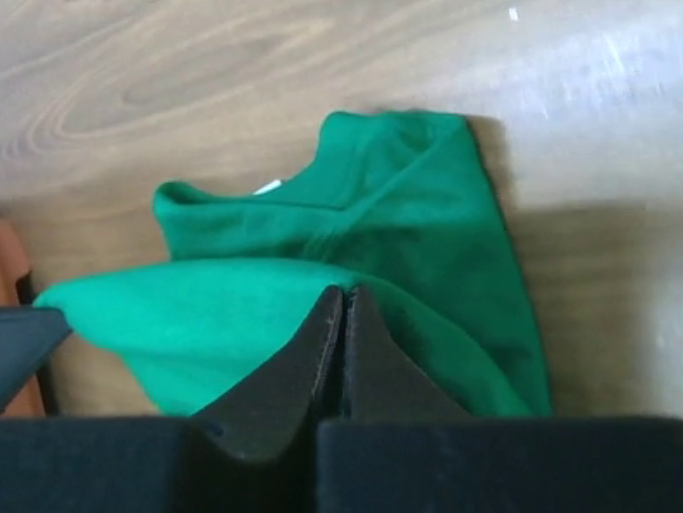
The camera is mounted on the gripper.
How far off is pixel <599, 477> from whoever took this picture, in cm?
3.3 cm, roughly.
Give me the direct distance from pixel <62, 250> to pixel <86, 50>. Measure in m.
That's roughly 0.166 m.
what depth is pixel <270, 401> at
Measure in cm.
The camera is 8.8 cm from pixel <270, 401>.
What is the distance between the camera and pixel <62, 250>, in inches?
20.6 in or so.
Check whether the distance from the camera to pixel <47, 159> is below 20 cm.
Nope
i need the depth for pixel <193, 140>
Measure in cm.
The camera is 36.4 cm from pixel <193, 140>.
